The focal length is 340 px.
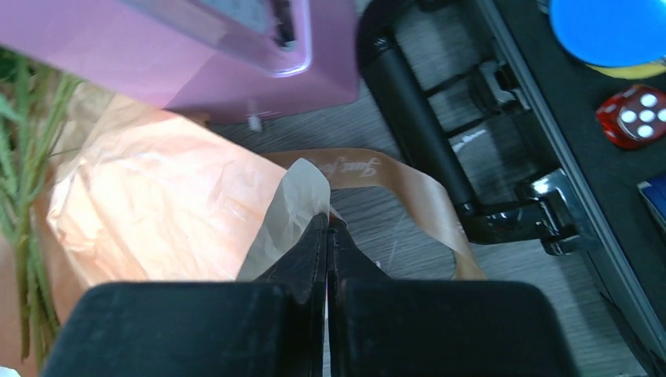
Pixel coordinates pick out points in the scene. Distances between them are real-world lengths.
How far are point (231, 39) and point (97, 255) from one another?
0.183 metres

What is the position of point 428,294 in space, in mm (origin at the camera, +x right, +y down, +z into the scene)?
(9, 11, 34)

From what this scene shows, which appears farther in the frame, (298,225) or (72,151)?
(72,151)

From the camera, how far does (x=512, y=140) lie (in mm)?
185

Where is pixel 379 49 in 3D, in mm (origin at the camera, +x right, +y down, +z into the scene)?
(23, -72, 175)

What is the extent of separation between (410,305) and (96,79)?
5.96 inches

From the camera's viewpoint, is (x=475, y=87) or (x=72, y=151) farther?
(x=72, y=151)

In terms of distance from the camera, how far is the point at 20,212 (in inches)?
9.22

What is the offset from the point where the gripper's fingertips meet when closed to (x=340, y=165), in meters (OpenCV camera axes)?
(0.007, -0.032, 0.062)

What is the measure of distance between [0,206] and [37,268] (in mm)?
49

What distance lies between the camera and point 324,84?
163 millimetres

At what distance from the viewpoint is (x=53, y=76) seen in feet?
0.747

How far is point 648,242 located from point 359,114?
0.480ft

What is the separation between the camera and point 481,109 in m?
0.171

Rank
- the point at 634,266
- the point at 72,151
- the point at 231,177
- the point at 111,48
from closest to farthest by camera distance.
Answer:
the point at 111,48 → the point at 634,266 → the point at 231,177 → the point at 72,151

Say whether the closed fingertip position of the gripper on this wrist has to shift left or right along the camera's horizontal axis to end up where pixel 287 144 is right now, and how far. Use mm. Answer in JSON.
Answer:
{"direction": "left", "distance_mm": 28}

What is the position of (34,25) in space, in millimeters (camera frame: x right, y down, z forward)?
(-85, -46, 95)

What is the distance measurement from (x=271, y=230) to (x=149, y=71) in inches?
3.11

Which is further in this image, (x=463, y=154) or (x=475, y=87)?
(x=463, y=154)

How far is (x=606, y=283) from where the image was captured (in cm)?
15.1

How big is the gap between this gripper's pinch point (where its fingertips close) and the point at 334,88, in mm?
71

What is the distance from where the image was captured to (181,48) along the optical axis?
0.115m

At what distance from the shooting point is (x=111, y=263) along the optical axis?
0.723 ft

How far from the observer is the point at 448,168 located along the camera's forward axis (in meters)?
0.174

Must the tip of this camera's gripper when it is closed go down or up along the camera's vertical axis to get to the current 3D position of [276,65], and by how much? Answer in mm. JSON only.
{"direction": "up", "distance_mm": 69}

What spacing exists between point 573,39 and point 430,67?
0.075 m

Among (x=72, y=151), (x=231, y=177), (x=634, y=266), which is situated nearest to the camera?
(x=634, y=266)
